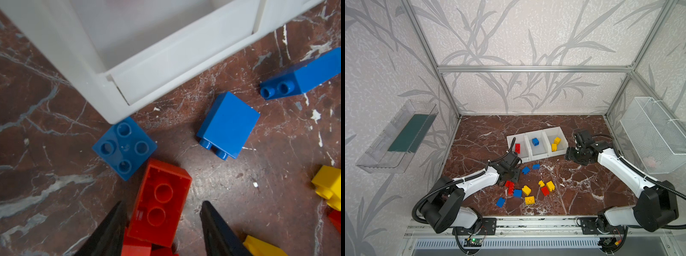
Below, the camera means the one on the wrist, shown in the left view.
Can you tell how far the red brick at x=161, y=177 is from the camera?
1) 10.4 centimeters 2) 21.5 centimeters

1

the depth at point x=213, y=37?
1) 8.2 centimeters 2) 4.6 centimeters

1

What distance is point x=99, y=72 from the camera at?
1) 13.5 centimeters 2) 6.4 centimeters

2

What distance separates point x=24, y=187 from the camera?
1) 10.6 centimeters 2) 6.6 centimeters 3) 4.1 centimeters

1

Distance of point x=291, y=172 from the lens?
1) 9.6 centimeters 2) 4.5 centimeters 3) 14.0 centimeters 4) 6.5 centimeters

3

